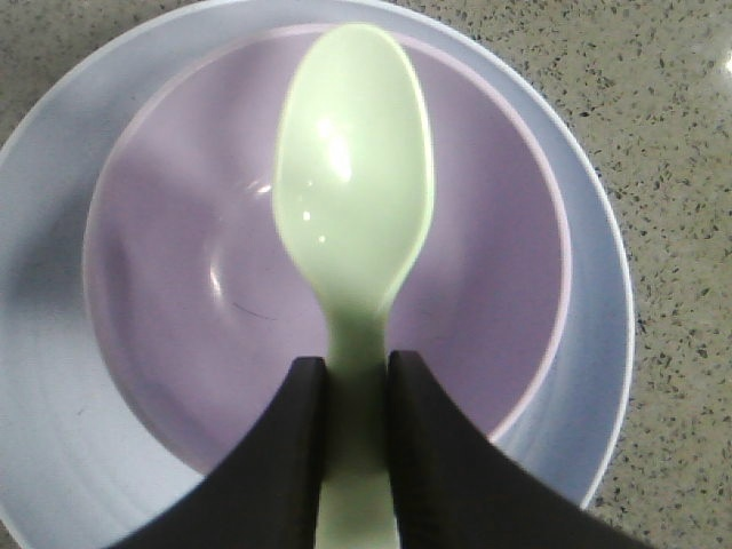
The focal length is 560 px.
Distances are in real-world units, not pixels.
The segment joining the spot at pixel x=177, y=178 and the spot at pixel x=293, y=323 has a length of 62mm.
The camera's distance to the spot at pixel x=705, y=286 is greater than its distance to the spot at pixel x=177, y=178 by 45mm.
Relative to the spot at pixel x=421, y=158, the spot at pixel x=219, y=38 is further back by 58mm.
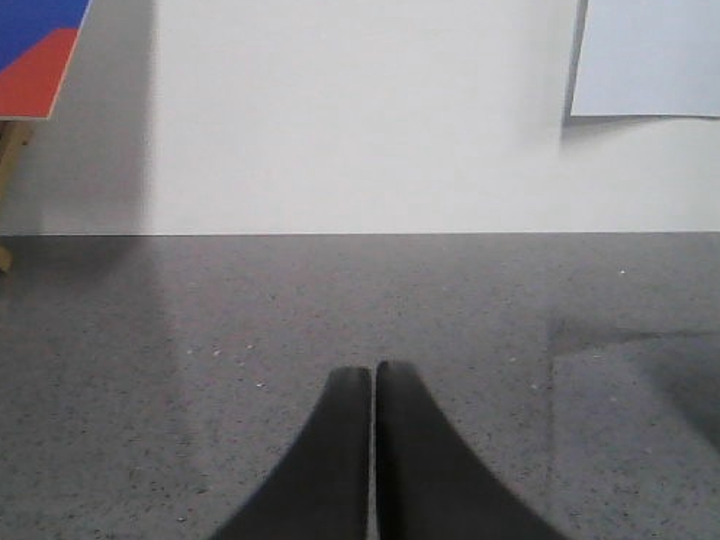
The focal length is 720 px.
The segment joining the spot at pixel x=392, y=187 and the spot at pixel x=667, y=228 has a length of 271mm.
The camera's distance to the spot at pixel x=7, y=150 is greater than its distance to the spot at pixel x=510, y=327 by 126mm.
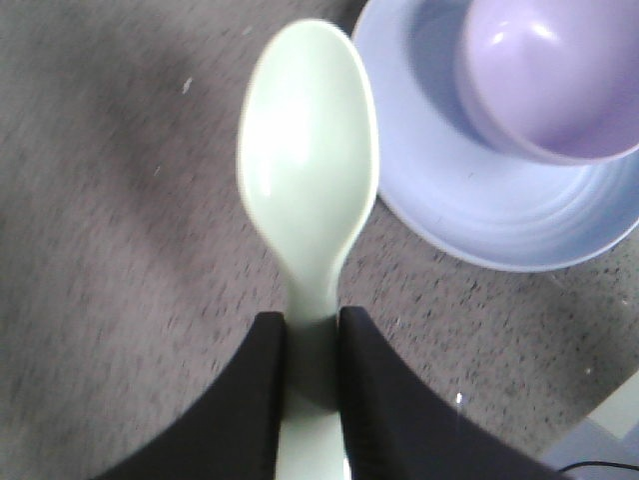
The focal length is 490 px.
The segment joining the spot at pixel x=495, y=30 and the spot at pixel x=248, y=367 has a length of 303mm.
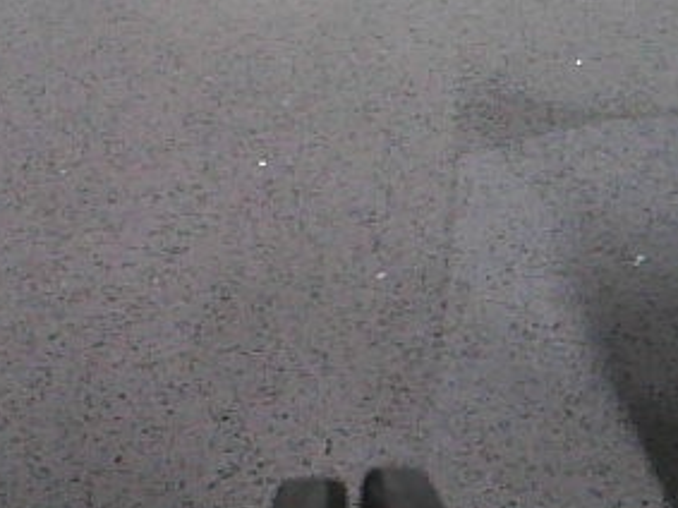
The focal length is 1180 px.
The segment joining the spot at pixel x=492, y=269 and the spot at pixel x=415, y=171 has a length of 69mm.
